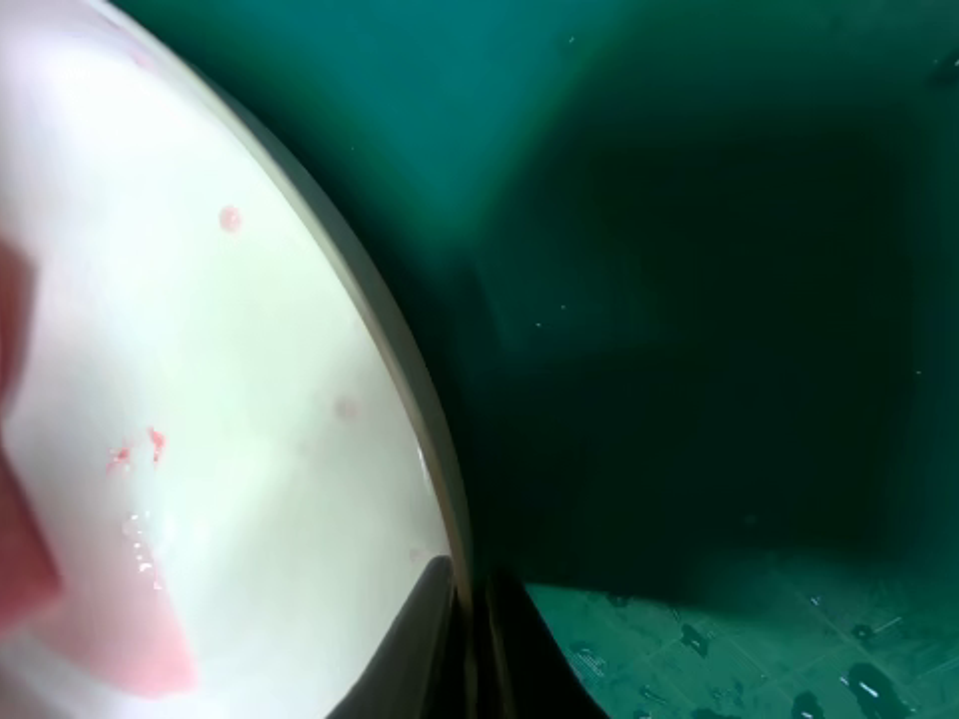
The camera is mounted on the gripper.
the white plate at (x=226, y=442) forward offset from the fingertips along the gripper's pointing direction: 2.1 centimetres
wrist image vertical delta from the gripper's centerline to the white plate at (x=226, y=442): up by 1.3 centimetres
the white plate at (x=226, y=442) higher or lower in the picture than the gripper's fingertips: higher
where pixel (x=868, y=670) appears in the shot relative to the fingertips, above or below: below
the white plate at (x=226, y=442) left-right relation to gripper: left
